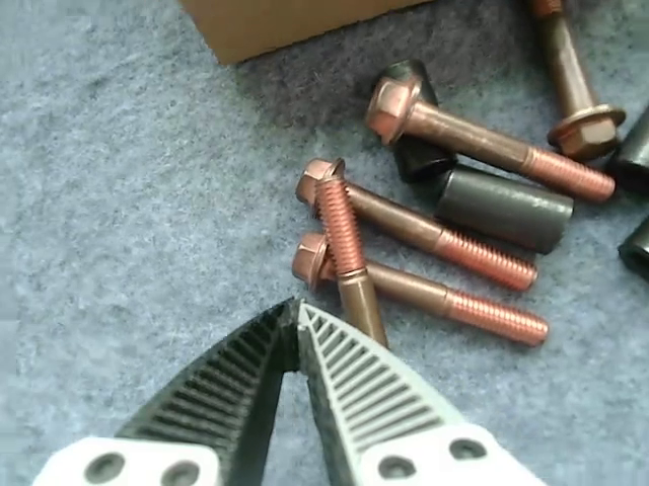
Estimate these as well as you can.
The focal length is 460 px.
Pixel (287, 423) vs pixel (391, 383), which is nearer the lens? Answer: pixel (391, 383)
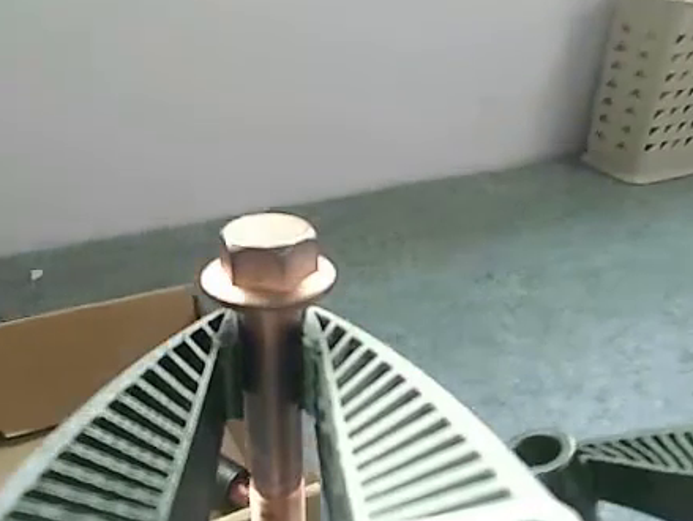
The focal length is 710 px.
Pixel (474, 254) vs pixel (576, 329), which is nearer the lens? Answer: pixel (576, 329)
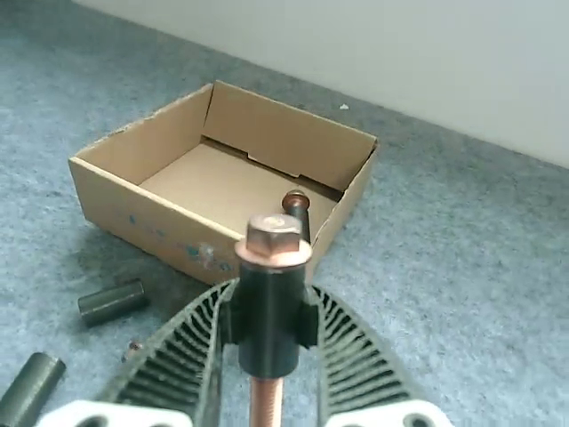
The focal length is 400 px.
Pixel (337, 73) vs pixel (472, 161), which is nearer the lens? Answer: pixel (472, 161)
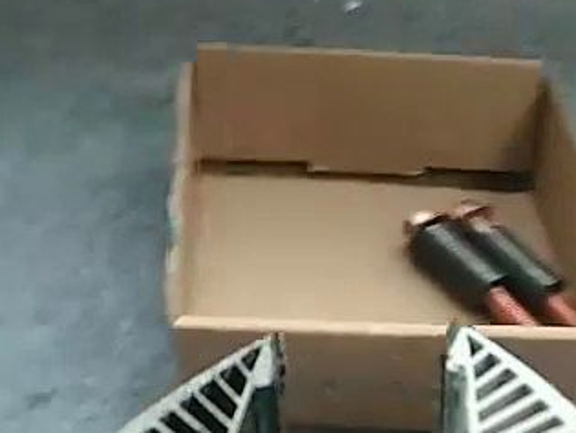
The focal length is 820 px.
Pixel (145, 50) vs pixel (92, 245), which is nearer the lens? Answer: pixel (92, 245)
